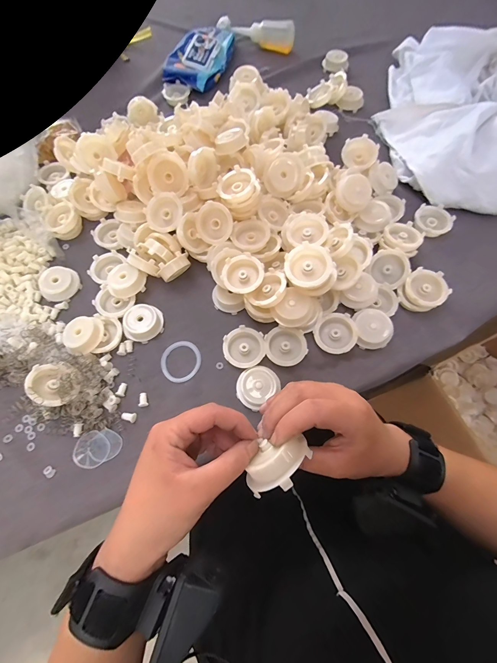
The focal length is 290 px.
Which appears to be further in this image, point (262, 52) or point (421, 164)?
point (262, 52)

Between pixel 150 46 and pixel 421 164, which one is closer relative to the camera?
pixel 421 164

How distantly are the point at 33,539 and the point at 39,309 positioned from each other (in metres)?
0.281

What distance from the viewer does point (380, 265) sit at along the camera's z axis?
0.408 metres

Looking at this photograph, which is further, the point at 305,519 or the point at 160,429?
the point at 305,519

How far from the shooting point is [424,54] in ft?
1.774

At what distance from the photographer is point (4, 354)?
1.206ft

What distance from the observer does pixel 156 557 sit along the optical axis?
17.3cm

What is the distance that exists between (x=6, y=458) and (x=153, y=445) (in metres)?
0.277

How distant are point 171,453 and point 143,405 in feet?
0.591

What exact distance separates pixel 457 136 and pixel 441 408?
527 mm

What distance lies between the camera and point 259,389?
13.66 inches

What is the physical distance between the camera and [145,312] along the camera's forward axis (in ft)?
1.286

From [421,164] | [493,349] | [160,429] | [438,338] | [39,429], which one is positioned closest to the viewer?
[160,429]

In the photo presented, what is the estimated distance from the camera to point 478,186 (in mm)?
423

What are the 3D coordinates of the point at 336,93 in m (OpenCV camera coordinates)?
(0.170, -0.459, 0.552)

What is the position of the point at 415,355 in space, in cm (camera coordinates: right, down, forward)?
(21.9, 3.1, 37.5)

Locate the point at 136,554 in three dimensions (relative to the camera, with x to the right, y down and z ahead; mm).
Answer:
(-67, 134, 172)

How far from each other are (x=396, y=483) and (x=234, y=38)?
88.6 cm

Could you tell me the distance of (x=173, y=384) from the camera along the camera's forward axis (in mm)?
368

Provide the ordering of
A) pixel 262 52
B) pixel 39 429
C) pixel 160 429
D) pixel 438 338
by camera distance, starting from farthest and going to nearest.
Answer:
pixel 262 52 → pixel 438 338 → pixel 39 429 → pixel 160 429

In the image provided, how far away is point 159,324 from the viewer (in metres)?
0.397

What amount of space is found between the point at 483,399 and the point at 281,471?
1.078m
